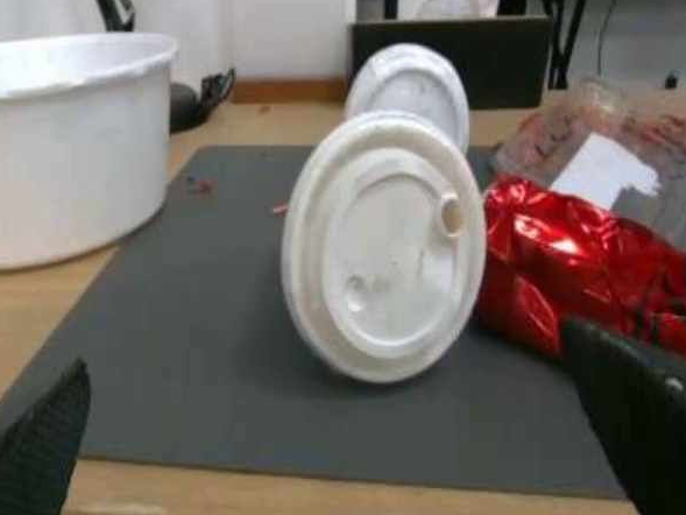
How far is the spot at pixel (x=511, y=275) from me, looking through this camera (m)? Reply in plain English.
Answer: Looking through the camera, the spot at pixel (x=511, y=275) is about 0.28 m away.
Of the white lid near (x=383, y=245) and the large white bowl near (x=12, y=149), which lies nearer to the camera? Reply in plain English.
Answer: Looking at the white lid near (x=383, y=245) and the large white bowl near (x=12, y=149), the camera sits closer to the white lid.
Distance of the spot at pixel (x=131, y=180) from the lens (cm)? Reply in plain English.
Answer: Measured from the camera, the spot at pixel (x=131, y=180) is 38 cm away.
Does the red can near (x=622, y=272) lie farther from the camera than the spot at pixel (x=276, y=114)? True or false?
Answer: false
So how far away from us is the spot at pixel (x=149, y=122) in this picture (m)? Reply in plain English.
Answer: The spot at pixel (x=149, y=122) lies at roughly 0.39 m from the camera.
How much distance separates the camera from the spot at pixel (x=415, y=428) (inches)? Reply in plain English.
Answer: Seen from the camera, the spot at pixel (x=415, y=428) lies at a depth of 9 in.
